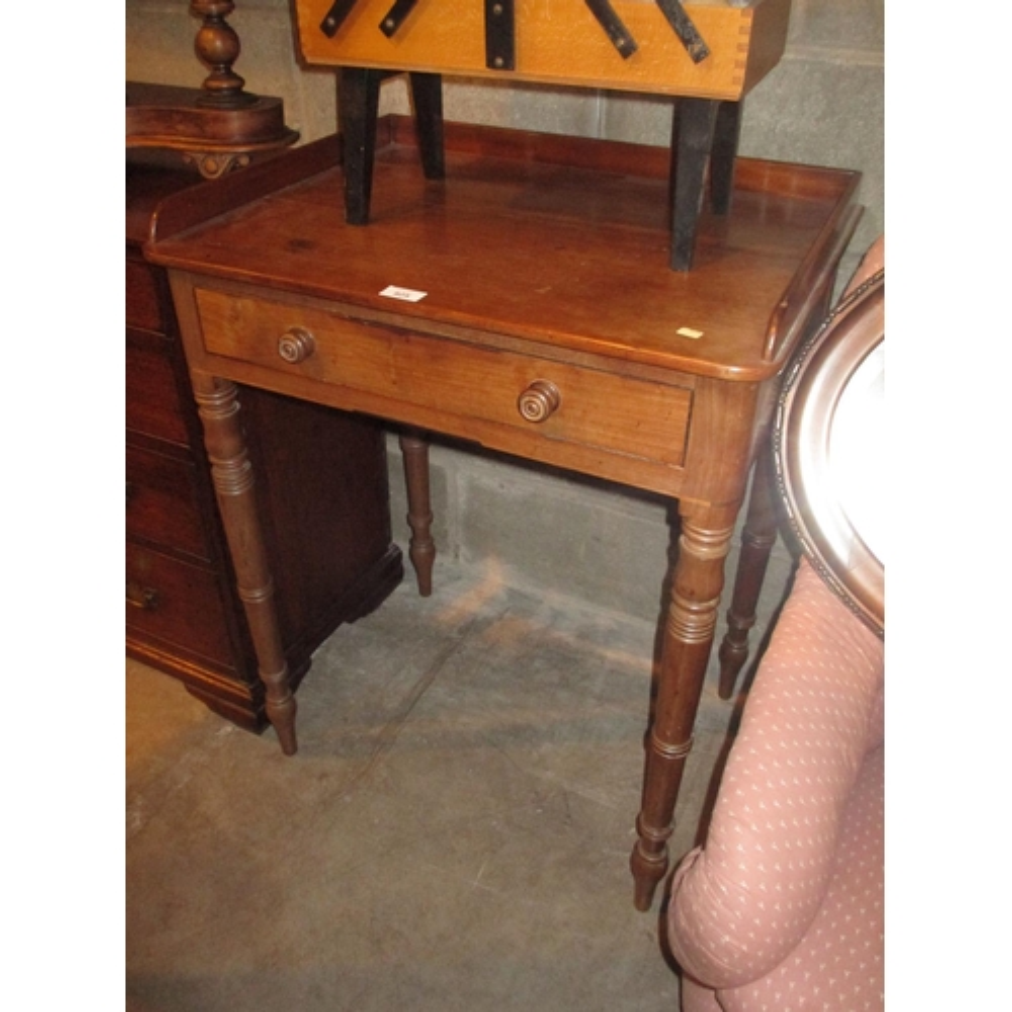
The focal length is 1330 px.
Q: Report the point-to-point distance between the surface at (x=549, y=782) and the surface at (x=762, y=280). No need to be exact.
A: That's roughly 3 feet.
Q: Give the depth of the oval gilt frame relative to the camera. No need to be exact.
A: Roughly 4 feet.
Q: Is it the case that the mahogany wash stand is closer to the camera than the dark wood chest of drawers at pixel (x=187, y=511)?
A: Yes
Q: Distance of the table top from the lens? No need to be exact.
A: I'd estimate 5 feet.
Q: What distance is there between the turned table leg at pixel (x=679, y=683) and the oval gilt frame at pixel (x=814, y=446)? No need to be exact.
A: roughly 1 foot
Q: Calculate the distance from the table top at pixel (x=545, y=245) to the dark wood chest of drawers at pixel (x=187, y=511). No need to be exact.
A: Close to 2 feet.
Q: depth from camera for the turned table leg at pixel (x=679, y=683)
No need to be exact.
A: Looks like 5 feet.
